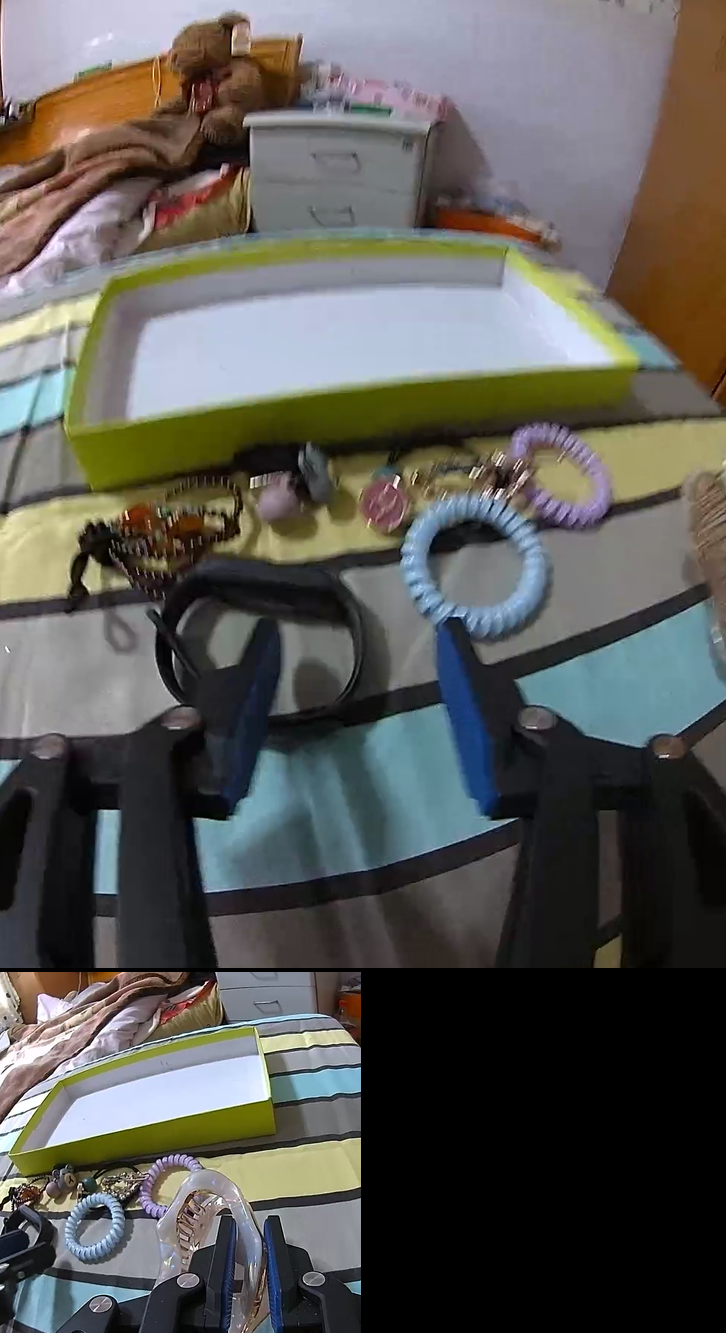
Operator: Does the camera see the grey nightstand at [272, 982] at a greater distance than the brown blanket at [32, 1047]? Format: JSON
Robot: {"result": false}
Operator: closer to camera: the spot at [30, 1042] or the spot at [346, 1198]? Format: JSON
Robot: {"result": "spot at [346, 1198]"}
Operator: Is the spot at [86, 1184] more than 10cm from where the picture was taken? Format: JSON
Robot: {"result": true}
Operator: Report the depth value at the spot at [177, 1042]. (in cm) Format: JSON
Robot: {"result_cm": 32.4}
